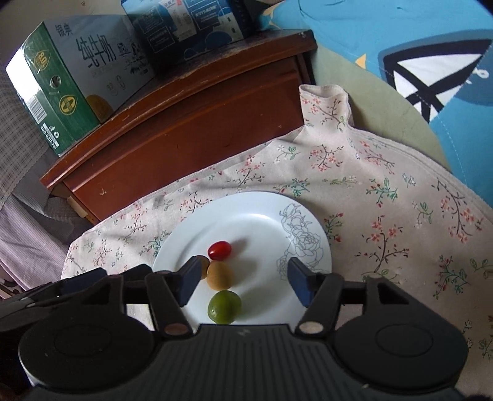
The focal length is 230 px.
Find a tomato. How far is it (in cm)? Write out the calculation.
Pixel: (219, 251)
Edge pixels: (209, 256), (231, 245)
Apparent size = √((231 - 209)² + (256 - 245)²) = 25 px
Real size ≈ 2.7 cm
Distance = focal length · real size / apparent size = 230 · 2.7 / 25 = 24.8 cm
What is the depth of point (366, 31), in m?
0.13
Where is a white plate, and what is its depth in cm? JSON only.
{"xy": [267, 229], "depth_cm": 25.6}
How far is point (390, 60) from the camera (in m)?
0.13
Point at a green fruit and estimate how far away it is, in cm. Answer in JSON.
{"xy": [225, 305], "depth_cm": 16.6}
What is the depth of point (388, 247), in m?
0.19
